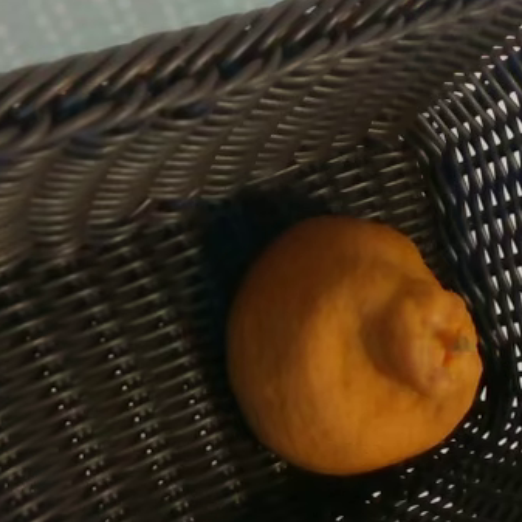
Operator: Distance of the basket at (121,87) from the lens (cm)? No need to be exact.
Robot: 13 cm.
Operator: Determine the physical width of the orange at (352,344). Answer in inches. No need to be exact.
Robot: 2 in.
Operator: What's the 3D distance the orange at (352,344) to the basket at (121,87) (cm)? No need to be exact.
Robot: 8 cm.
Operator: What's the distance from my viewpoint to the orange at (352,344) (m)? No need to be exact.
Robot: 0.18 m.
